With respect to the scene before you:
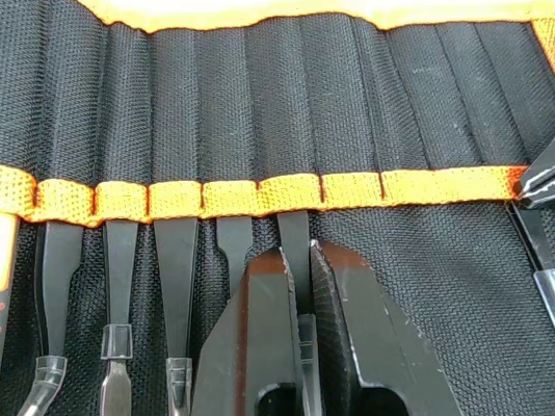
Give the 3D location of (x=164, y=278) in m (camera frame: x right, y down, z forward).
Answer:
(-0.027, 0.017, 0.097)

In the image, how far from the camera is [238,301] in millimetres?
71

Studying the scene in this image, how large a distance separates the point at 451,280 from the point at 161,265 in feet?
0.236

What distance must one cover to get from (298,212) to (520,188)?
0.063 meters

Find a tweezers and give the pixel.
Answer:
[309, 384]

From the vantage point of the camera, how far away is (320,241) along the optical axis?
0.094 m

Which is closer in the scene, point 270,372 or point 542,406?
point 270,372

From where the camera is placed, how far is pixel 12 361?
8.6cm

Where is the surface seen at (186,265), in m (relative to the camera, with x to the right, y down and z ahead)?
(-0.022, 0.014, 0.099)

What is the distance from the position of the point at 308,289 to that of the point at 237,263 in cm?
1.8

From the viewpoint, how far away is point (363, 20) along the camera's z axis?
5.36 inches

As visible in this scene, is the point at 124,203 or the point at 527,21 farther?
the point at 527,21

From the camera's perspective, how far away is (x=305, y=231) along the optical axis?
102 millimetres

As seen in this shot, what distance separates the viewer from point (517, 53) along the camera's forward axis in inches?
5.58

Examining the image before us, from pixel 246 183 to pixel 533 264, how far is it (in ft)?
0.268

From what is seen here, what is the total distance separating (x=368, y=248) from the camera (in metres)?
0.103

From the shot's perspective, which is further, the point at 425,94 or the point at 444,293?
the point at 425,94

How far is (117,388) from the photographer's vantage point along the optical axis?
0.086 metres
